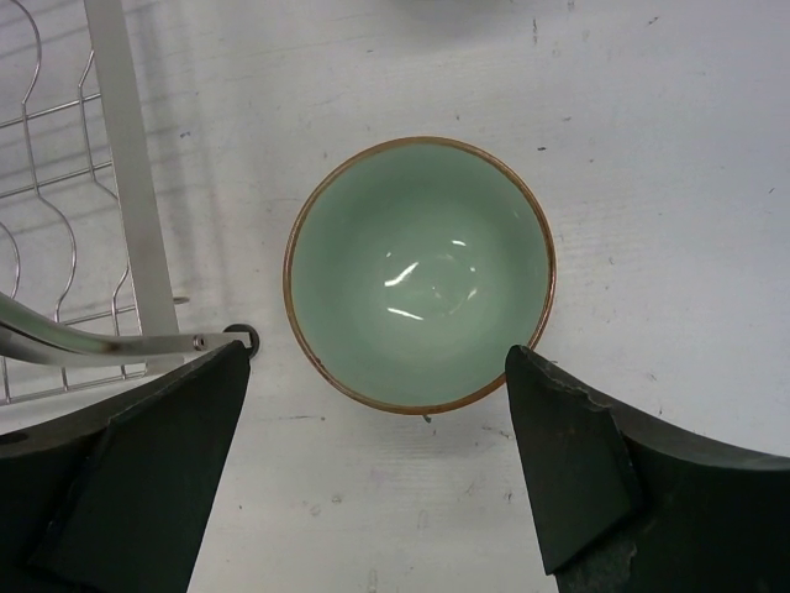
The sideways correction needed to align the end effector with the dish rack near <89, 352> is 10.3 cm to the left.
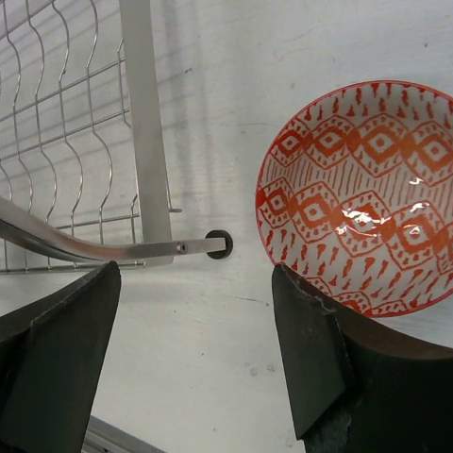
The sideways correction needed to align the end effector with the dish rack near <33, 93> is 20.6 cm to the left.
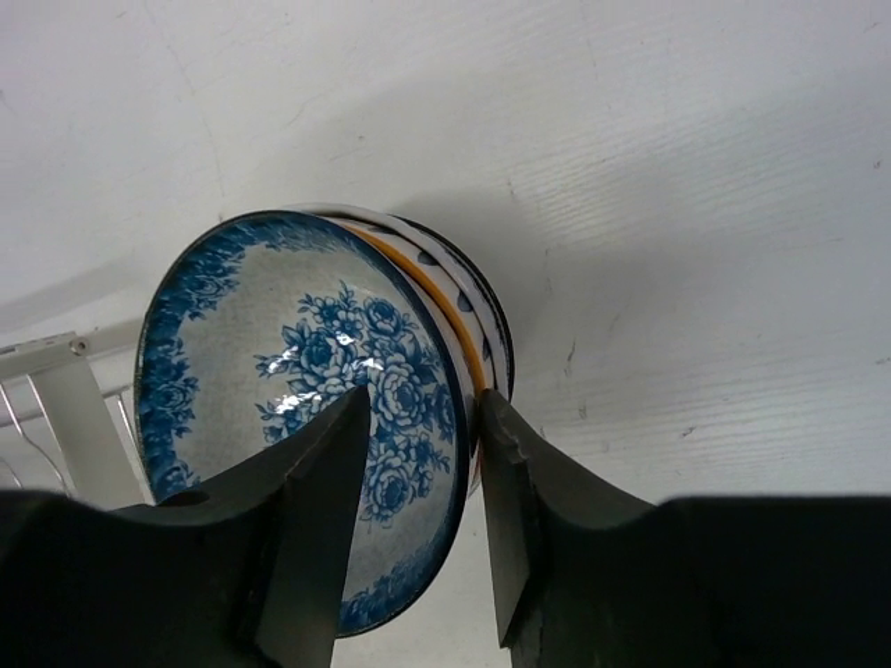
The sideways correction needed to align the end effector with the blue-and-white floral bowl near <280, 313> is 5.1 cm to the left.
